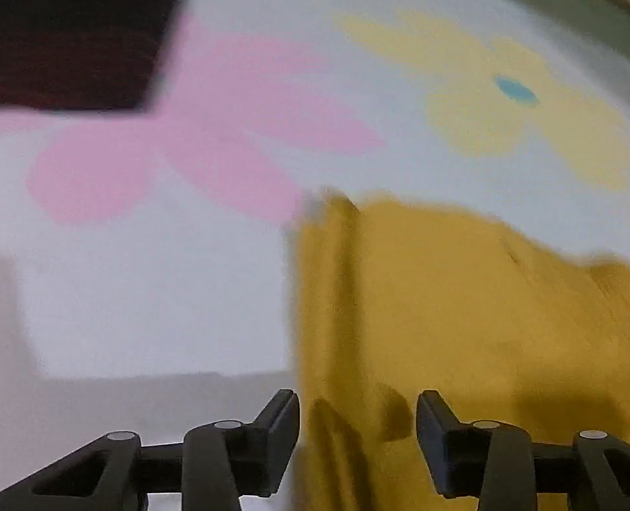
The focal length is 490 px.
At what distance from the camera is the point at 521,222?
0.29 meters

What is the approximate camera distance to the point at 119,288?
0.20 meters

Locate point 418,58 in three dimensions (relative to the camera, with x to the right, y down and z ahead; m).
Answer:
(0.085, -0.170, 0.392)

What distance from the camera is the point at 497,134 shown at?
353mm

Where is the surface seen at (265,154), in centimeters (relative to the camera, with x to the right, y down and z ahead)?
(-2.8, -5.6, 26.8)

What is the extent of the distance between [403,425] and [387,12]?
1.323 ft

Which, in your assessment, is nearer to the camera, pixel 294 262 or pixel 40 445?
pixel 40 445

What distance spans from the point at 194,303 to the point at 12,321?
79mm

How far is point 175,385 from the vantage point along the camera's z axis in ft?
0.58

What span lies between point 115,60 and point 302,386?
224mm

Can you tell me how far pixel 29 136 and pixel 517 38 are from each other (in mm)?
514

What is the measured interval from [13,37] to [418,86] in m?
0.30

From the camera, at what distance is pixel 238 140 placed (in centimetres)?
26.9

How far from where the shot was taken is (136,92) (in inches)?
10.37

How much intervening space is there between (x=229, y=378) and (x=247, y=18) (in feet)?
0.97

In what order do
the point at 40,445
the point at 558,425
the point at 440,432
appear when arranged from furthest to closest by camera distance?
the point at 558,425, the point at 40,445, the point at 440,432

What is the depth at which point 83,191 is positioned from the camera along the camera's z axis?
0.729 feet

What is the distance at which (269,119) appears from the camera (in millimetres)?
288

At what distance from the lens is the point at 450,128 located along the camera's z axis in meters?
0.34

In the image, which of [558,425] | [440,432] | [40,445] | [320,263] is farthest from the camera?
[320,263]

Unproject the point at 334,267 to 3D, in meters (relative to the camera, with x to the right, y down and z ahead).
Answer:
(0.009, 0.005, 0.218)

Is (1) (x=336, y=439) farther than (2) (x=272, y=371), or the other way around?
(2) (x=272, y=371)
